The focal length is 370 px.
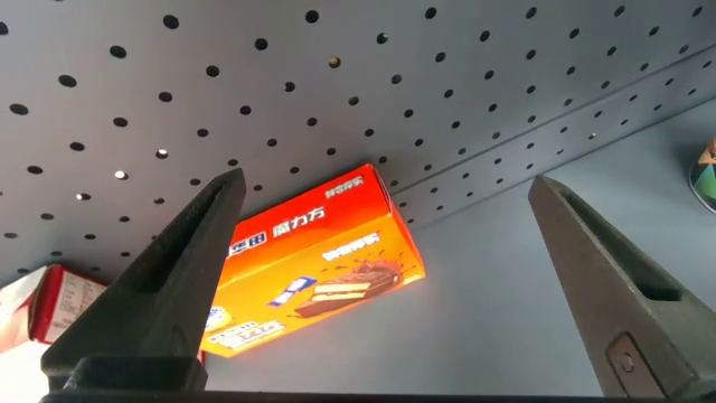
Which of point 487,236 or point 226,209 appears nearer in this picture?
point 226,209

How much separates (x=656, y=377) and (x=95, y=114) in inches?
7.59

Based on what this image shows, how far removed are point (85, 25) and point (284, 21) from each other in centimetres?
6.6

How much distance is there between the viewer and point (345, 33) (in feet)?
0.49

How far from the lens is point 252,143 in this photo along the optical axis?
18.1 cm

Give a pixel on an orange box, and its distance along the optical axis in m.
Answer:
(319, 263), 0.214 m

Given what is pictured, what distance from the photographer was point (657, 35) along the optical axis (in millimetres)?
210

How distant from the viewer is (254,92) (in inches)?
6.27

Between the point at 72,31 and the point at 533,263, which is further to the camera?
the point at 533,263

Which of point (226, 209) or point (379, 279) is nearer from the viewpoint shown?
point (226, 209)

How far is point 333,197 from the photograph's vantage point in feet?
0.69

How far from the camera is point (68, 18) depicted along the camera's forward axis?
11.7 centimetres

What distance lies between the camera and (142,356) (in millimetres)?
65

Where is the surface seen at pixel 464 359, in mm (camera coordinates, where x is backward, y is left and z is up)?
(-236, -69, -98)

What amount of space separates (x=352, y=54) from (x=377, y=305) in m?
0.18

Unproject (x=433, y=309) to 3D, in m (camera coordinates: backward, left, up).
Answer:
(-0.259, -0.054, -0.072)

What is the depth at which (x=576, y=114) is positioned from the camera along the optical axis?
0.24 m

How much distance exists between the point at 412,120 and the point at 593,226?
0.398 ft
